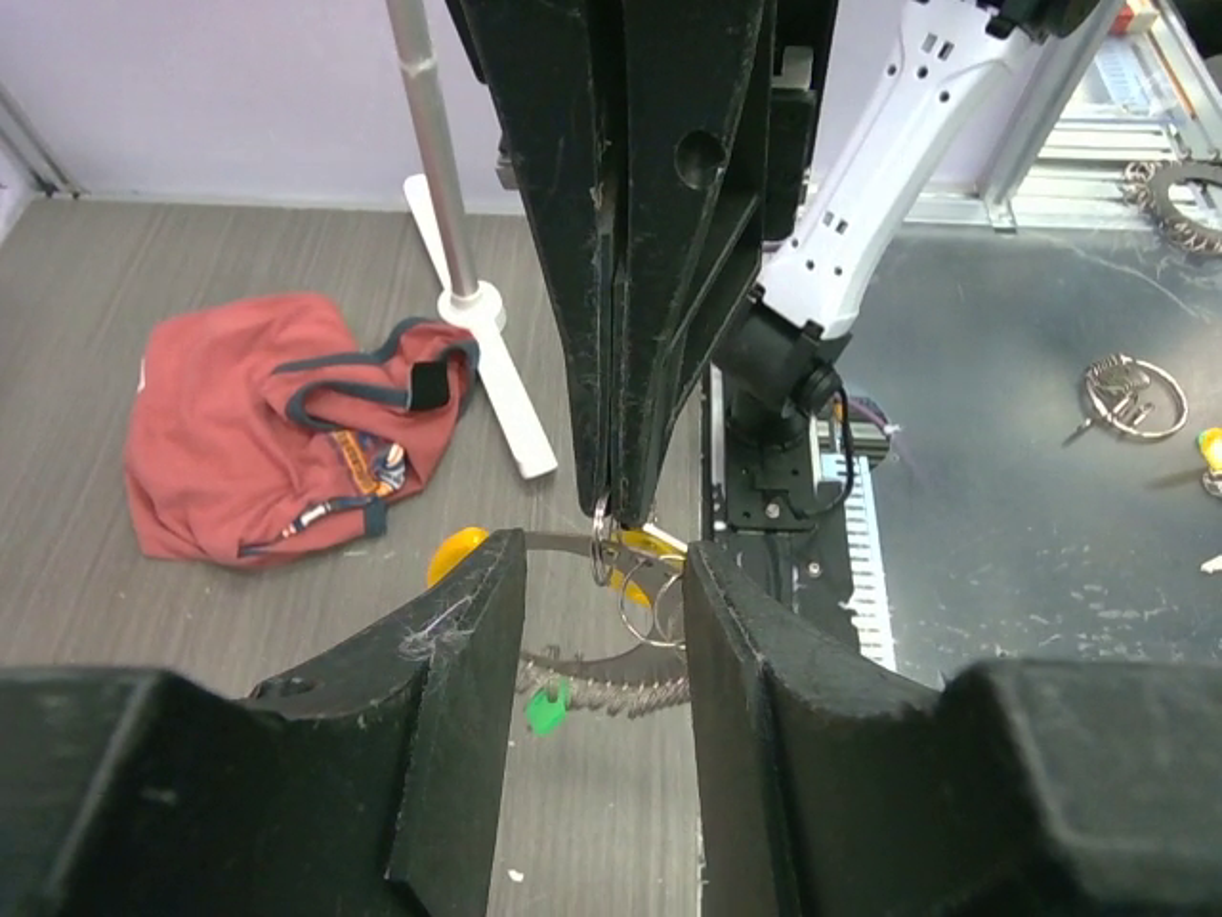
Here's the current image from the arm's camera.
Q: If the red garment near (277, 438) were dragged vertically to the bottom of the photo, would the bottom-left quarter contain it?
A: yes
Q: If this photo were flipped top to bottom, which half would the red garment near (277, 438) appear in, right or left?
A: left
